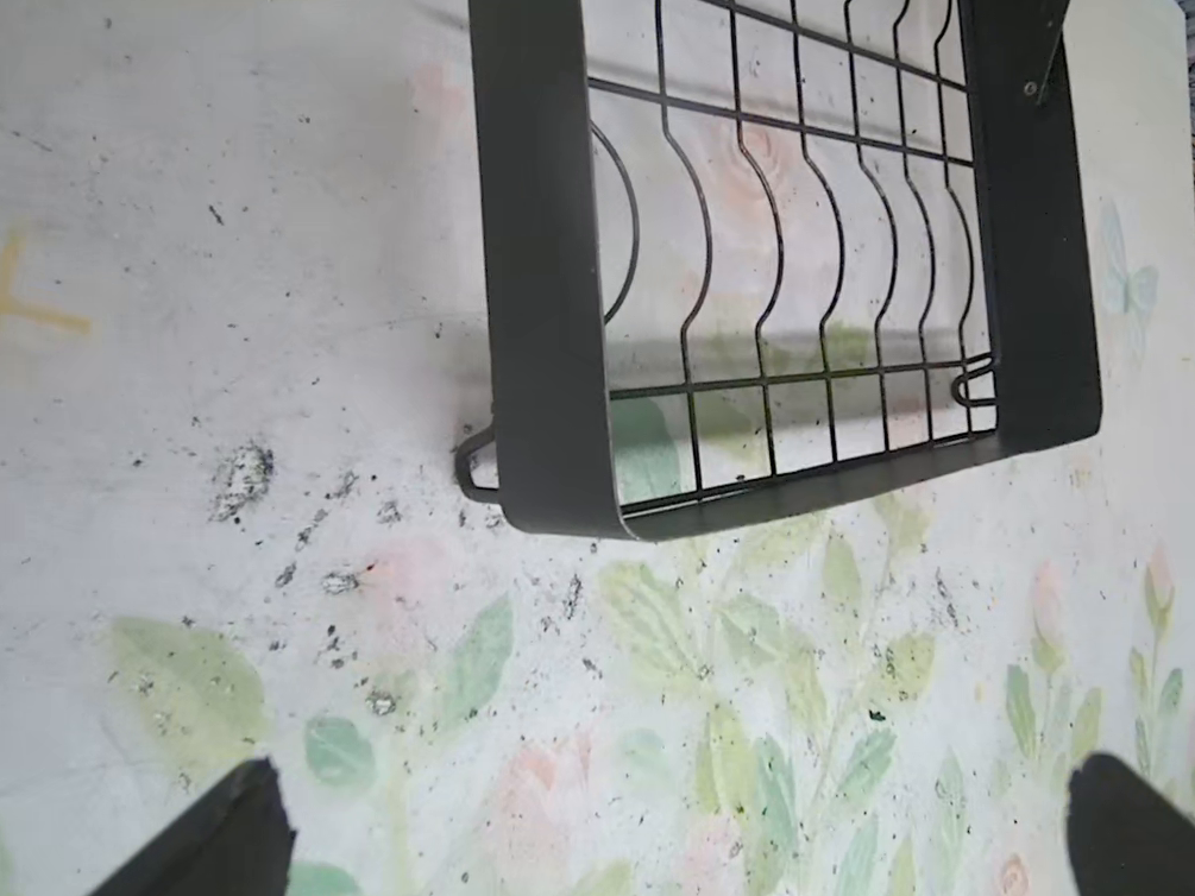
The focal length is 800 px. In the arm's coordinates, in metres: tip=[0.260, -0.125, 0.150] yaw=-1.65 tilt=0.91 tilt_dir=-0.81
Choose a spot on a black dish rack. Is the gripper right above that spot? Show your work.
Black dish rack: at (778, 272)
Going straight down, the gripper lands at: (303, 649)
Gap right in the picture ≈ 0.171 m
Gap up in the picture ≈ 0.117 m
Picture right, in the arm's axes = (cos(yaw), sin(yaw)) = (cos(-1.65), sin(-1.65)) = (-0.079, -0.997)
Picture up, in the arm's axes = (-sin(yaw), cos(yaw)) = (0.997, -0.079)
Move = gap right × picture right + gap up × picture up = 0.171 × (-0.079, -0.997) + 0.117 × (0.997, -0.079) = (0.103, -0.180) m
Target = tip + move = (0.260, -0.125) + (0.103, -0.180) = (0.363, -0.305) m
Distance to move = √(0.103² + (-0.180)²) = 0.207 m
Lined up (within 0.02 m)? 0.207 ≥ 0.02, so no
